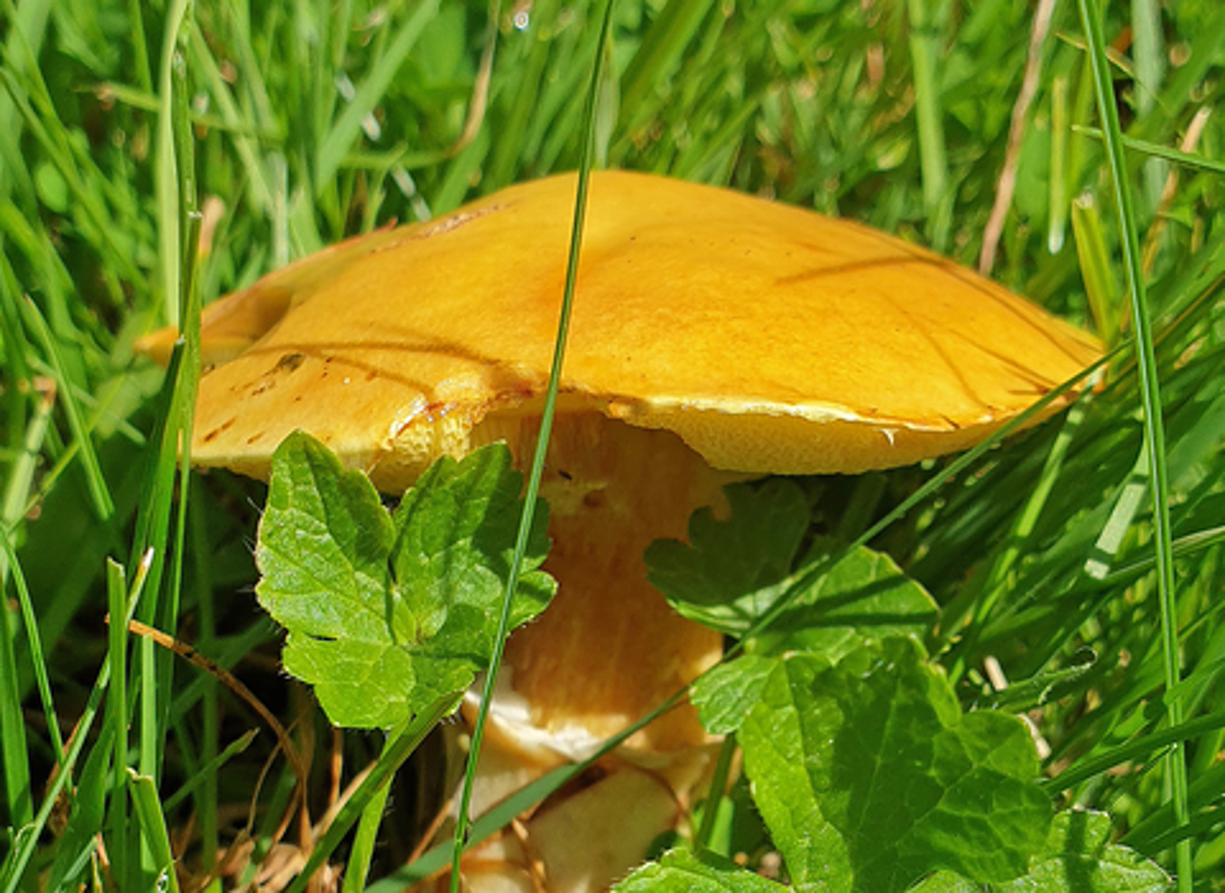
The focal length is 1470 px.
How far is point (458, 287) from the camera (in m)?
0.155
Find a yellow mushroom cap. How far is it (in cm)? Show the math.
Position in the image: (636, 332)
Edges: (146, 340), (1088, 340)
Span in pixels = 1088 - 146 = 942 px
Physical span: about 9.6 cm
Depth = focal length * physical span / span in pixels = 1470 * 9.6 / 942 = 15.0 cm
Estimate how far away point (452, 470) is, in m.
0.147
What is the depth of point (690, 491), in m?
0.180
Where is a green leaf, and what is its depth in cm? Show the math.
Position in the image: (391, 577)
Edges: (271, 613), (542, 531)
Span in pixels = sqrt((542 - 271)^2 + (613 - 531)^2) = 283 px
Physical span: about 2.8 cm
Depth = focal length * physical span / span in pixels = 1470 * 2.8 / 283 = 14.5 cm
